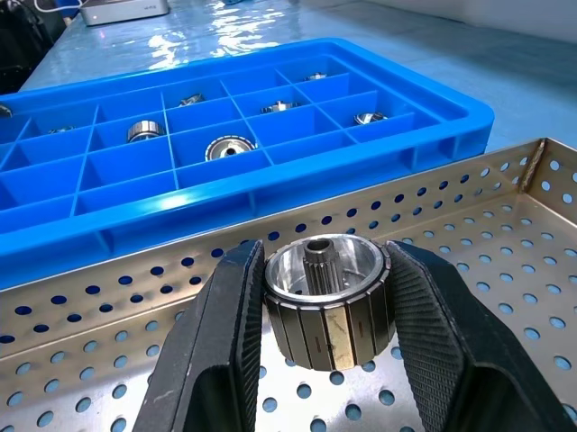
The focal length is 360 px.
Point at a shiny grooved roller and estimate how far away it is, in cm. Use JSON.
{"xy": [327, 301], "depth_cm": 7.7}
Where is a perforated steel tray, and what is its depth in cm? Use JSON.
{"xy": [505, 269], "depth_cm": 18.5}
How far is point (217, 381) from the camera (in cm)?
5.6
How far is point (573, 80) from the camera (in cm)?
34.1
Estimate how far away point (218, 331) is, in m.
0.061
